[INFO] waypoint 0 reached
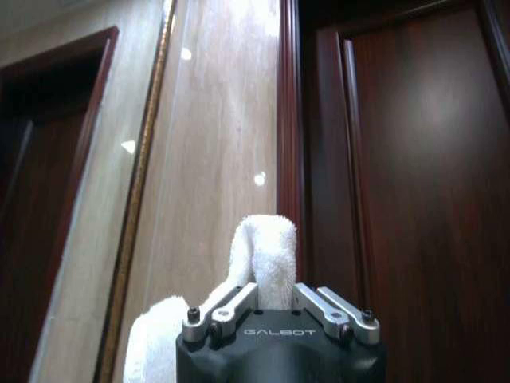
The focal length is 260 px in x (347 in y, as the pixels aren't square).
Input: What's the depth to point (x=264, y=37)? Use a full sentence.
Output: The distance between the lens and point (x=264, y=37) is 85 centimetres.
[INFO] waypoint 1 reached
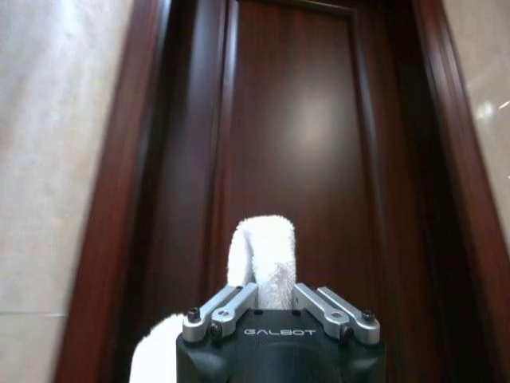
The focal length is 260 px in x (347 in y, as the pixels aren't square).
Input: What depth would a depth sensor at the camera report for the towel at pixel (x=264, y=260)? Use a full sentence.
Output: From the viewpoint of this photo, the towel at pixel (x=264, y=260) is 19 centimetres away.
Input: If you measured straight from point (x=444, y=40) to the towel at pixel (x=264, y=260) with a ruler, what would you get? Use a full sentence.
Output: Point (x=444, y=40) and the towel at pixel (x=264, y=260) sit about 75 centimetres from each other.
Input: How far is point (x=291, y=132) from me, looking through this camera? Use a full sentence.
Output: The range from the camera to point (x=291, y=132) is 68 centimetres.
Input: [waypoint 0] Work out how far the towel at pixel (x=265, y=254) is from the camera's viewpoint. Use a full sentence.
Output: The towel at pixel (x=265, y=254) sits 19 centimetres from the camera.
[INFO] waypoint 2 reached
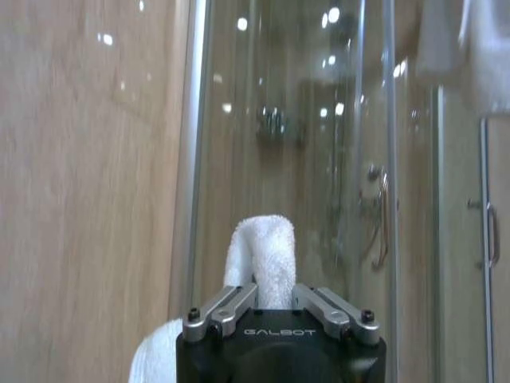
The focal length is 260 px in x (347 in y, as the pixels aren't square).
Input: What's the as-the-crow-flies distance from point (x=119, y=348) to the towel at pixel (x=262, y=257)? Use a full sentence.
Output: Point (x=119, y=348) and the towel at pixel (x=262, y=257) sit about 34 centimetres from each other.
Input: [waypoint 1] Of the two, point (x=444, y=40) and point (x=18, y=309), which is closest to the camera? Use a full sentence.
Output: For point (x=444, y=40) versus point (x=18, y=309), closer to the camera is point (x=18, y=309).
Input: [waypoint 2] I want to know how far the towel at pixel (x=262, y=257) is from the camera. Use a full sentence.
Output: As far as I can tell, the towel at pixel (x=262, y=257) is 19 centimetres from the camera.
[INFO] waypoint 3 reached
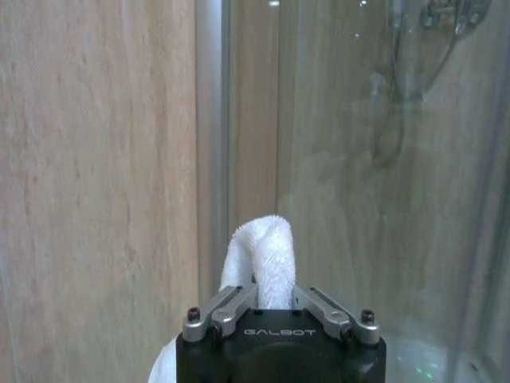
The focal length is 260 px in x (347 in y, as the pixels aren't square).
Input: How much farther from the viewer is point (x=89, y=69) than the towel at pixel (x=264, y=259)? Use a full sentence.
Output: Point (x=89, y=69) is farther from the camera than the towel at pixel (x=264, y=259) by 3 centimetres.
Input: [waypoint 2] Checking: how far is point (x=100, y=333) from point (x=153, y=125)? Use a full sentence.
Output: The direct distance between point (x=100, y=333) and point (x=153, y=125) works out to 27 centimetres.
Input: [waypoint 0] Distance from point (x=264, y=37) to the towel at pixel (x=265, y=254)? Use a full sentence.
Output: The distance from the towel at pixel (x=265, y=254) to point (x=264, y=37) is 79 centimetres.
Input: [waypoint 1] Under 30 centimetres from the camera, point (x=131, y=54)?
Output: No.
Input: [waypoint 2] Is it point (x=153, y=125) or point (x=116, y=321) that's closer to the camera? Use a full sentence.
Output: Between point (x=153, y=125) and point (x=116, y=321), the one more in the foreground is point (x=116, y=321).
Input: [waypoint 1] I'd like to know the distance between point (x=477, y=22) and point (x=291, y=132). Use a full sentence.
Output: As the crow flies, point (x=477, y=22) to point (x=291, y=132) is 57 centimetres.
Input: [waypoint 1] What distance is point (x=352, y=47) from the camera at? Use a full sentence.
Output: Along the camera's viewing axis, point (x=352, y=47) is 79 centimetres out.
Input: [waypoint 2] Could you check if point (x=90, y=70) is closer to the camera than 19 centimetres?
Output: No.
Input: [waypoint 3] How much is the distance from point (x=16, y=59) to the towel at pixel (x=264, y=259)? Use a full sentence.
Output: The distance from point (x=16, y=59) to the towel at pixel (x=264, y=259) is 22 centimetres.
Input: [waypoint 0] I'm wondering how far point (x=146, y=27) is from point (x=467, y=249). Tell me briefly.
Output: Straight-line distance, point (x=467, y=249) to point (x=146, y=27): 119 centimetres.
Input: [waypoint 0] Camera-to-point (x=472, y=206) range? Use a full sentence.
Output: Point (x=472, y=206) is at a depth of 62 centimetres.
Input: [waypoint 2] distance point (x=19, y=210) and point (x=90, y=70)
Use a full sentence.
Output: Point (x=19, y=210) and point (x=90, y=70) sit about 17 centimetres from each other.
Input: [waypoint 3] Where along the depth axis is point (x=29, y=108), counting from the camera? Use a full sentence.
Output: The distance between the lens and point (x=29, y=108) is 21 centimetres.
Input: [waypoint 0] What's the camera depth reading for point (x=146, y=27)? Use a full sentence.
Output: Along the camera's viewing axis, point (x=146, y=27) is 104 centimetres out.
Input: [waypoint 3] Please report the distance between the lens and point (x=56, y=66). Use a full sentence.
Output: Point (x=56, y=66) is at a depth of 20 centimetres.
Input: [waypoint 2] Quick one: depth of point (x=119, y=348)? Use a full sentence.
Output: As far as I can tell, point (x=119, y=348) is 40 centimetres from the camera.
